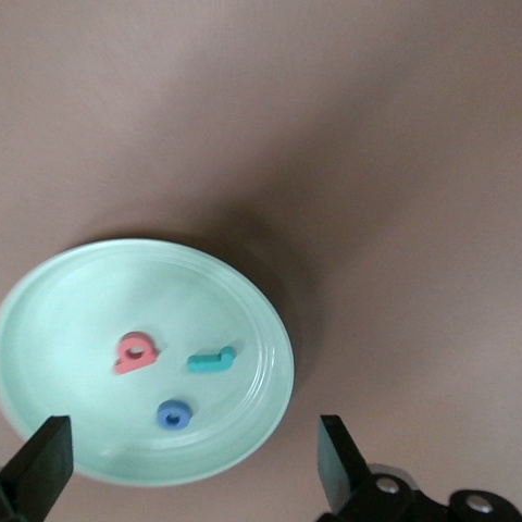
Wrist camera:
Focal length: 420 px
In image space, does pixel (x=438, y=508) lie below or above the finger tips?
Below
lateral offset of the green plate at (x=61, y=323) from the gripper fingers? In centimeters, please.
9.7 cm left
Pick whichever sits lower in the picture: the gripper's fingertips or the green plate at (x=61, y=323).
The gripper's fingertips
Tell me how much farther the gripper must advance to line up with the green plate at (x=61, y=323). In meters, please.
Roughly 0.115 m
